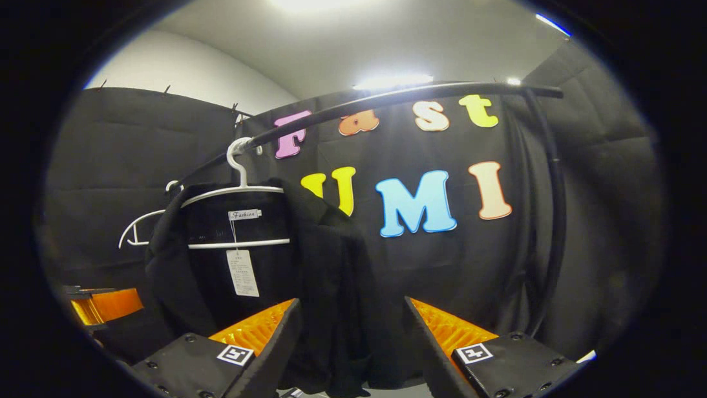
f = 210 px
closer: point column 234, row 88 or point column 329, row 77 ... point column 234, row 88
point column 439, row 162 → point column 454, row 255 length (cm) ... 50
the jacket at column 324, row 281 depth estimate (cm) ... 32
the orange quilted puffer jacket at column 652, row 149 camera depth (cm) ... can't see any orange quilted puffer jacket
